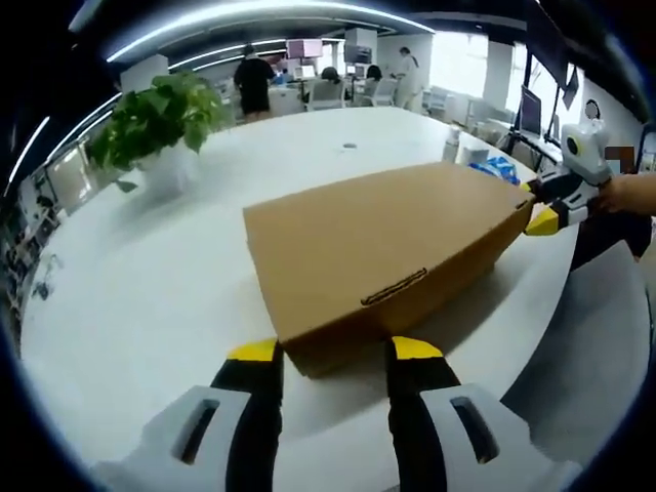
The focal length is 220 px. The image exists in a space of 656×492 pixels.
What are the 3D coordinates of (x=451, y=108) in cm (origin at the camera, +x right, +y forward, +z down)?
(255.0, 360.6, -302.0)

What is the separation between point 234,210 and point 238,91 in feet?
8.753

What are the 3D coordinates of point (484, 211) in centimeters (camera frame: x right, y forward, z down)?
(12.1, 14.7, -2.7)

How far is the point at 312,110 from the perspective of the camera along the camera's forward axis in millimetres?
2231

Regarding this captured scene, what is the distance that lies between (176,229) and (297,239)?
32.7 centimetres

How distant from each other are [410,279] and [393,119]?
3.156ft

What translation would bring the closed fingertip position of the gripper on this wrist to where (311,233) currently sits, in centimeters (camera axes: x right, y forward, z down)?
(-1.4, 1.5, -5.8)

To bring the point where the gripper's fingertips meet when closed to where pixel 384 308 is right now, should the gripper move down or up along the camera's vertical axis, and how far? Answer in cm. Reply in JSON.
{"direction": "up", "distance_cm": 2.0}

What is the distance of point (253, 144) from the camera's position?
60.9 centimetres

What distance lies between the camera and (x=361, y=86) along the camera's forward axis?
2.774 meters

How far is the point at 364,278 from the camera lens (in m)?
0.104

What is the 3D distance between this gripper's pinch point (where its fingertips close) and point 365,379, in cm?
9.0

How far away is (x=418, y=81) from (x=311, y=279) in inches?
158.54

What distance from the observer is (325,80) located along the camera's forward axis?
1917 millimetres

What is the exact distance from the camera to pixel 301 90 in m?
2.700

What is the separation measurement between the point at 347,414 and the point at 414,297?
12.8 centimetres

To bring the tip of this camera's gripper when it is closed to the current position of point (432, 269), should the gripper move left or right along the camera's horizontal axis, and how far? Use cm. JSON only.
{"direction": "right", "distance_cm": 5.2}

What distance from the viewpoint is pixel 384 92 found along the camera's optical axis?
257.5 cm

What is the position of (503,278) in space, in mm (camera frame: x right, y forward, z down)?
(240, 240, 49)

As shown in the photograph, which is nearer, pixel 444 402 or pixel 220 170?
pixel 444 402

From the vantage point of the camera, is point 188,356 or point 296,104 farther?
point 296,104

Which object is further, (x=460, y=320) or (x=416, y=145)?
(x=416, y=145)

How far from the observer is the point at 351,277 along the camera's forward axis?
106 millimetres

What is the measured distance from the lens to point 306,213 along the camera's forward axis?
0.523 feet

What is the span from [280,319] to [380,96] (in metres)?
3.413

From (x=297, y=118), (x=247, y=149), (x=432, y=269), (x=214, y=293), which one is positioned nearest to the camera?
(x=432, y=269)

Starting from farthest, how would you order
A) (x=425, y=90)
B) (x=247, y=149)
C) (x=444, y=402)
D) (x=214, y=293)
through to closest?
(x=425, y=90) > (x=247, y=149) > (x=214, y=293) > (x=444, y=402)
